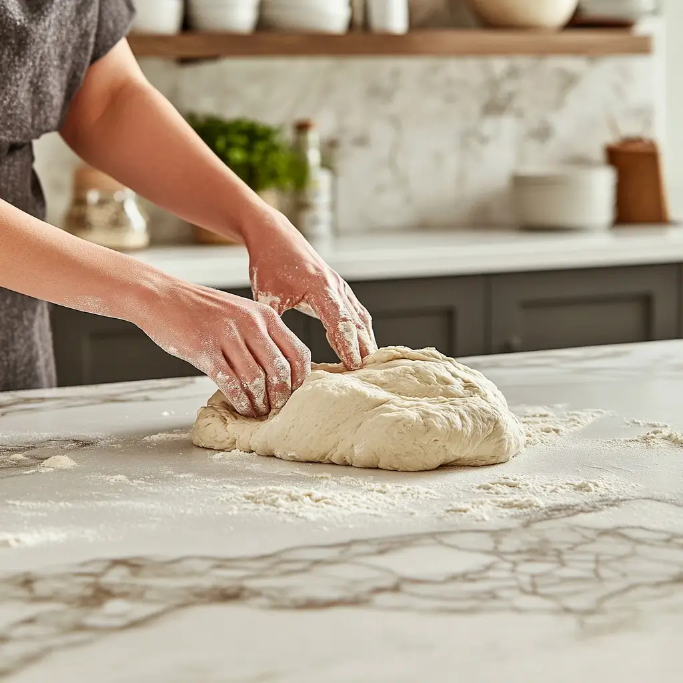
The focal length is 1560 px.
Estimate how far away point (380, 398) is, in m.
1.625
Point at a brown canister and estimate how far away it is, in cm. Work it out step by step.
Location: (638, 181)
Opposite edges: (630, 137), (647, 223)
Size in pixels = sqrt((647 - 630)^2 + (223 - 137)^2) = 88 px
Real size: about 16.7 cm
Distance from the camera = focal length * real size / size in pixels = 1560 * 16.7 / 88 = 296.0 cm
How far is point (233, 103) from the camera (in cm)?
286.8
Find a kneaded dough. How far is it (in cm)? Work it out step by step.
Location: (377, 417)
Opposite edges: (195, 425), (509, 411)
Size in pixels = sqrt((509 - 195)^2 + (425 - 411)^2) = 314 px
Real size: about 32.5 cm
Distance from the camera = focal length * real size / size in pixels = 1560 * 32.5 / 314 = 161.5 cm
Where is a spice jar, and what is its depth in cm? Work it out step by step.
Location: (105, 212)
Opposite edges: (74, 180), (143, 248)
Size in pixels = sqrt((143 - 74)^2 + (248 - 180)^2) = 97 px
Real size: about 16.1 cm
Distance from the camera = focal length * real size / size in pixels = 1560 * 16.1 / 97 = 258.9 cm
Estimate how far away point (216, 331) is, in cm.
161.1
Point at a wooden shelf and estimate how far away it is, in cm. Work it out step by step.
Location: (395, 45)
Opposite edges: (133, 45), (649, 41)
Size in pixels = sqrt((649 - 133)^2 + (45 - 41)^2) = 516 px
Real size: about 89.0 cm
Distance from the camera = focal length * real size / size in pixels = 1560 * 89.0 / 516 = 269.1 cm
